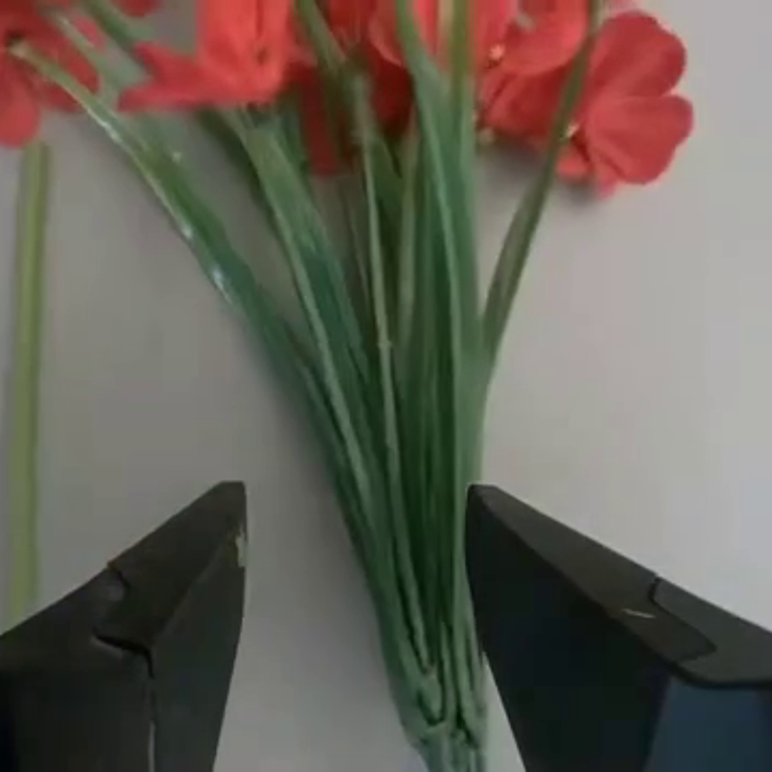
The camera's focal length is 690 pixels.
(1) To point the jaws dead-on at the stem at (x=33, y=174), how much should they move horizontally and vertically in the gripper's frame?
Solution: left by 61mm / up by 48mm
